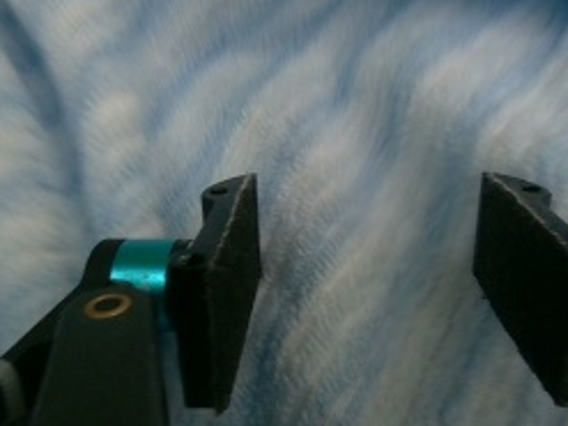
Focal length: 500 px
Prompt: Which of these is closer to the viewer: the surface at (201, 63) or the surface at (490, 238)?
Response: The surface at (490, 238), it seems.

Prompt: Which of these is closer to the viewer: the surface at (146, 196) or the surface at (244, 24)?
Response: The surface at (146, 196), it seems.

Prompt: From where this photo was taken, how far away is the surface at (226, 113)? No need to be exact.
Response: It's roughly 14 cm from the lens.

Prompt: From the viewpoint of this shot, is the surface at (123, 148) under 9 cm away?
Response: No

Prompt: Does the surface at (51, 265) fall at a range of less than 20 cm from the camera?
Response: Yes

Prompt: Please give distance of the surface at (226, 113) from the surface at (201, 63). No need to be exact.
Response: About 2 cm apart.

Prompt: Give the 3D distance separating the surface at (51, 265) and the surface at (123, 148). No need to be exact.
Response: I'd say 3 cm.

